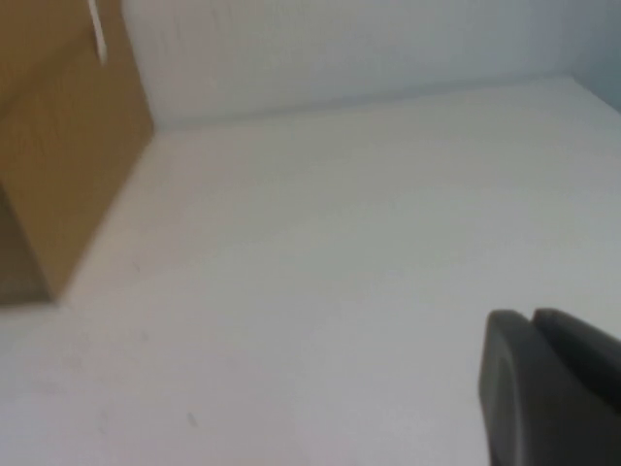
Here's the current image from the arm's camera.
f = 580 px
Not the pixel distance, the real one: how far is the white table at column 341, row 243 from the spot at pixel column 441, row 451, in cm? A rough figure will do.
21 cm
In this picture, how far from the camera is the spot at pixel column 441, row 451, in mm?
296 mm
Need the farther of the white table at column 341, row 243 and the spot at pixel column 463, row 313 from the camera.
the white table at column 341, row 243
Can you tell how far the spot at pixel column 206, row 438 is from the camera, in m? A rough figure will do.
0.33 m
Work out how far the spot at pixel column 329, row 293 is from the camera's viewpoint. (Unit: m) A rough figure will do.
0.42 m
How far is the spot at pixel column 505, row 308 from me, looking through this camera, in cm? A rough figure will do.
37 cm
